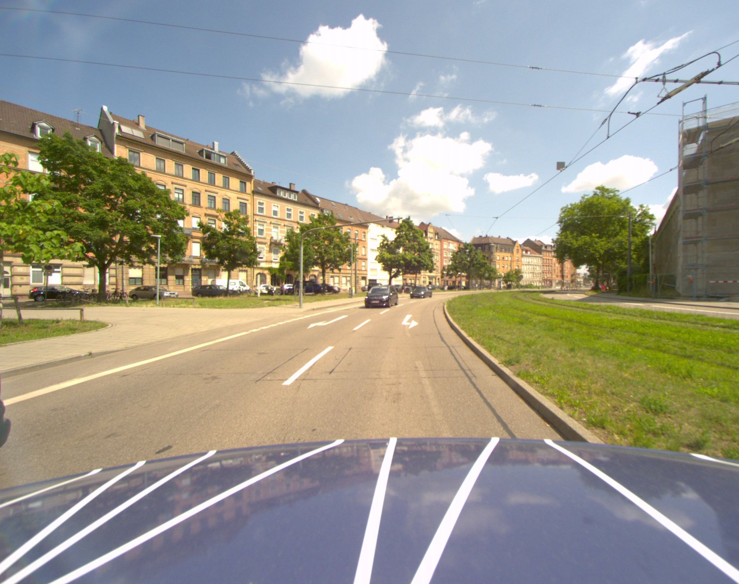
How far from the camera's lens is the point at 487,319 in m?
12.4

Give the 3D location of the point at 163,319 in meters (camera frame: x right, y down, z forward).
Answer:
(-9.60, 1.29, 15.10)

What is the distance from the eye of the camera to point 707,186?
19.6m

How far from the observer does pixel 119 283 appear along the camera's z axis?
122 ft

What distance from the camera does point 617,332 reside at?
28.6ft

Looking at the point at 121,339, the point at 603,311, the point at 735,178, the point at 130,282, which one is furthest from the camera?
the point at 130,282

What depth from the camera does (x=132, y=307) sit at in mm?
20718

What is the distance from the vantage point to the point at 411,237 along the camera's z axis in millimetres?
49666

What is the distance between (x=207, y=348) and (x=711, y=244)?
3229cm

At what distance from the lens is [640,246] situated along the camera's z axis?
4143 centimetres

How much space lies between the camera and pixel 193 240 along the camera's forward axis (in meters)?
42.7

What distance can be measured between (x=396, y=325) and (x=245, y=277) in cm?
4134

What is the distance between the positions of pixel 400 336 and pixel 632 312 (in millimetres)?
12482

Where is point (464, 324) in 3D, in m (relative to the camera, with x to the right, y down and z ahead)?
(3.45, 1.16, 10.52)

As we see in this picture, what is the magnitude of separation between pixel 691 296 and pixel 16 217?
39.2 metres

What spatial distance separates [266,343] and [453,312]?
9.44 meters

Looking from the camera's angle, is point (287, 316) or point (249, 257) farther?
point (249, 257)

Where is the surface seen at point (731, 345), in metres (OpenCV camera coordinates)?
(8.36, 1.23, 6.29)

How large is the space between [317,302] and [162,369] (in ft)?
67.7

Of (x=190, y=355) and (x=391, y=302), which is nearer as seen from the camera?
(x=190, y=355)

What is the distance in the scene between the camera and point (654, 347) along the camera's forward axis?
6.60m

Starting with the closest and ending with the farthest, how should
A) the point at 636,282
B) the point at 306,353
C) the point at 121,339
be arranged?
the point at 306,353 < the point at 121,339 < the point at 636,282
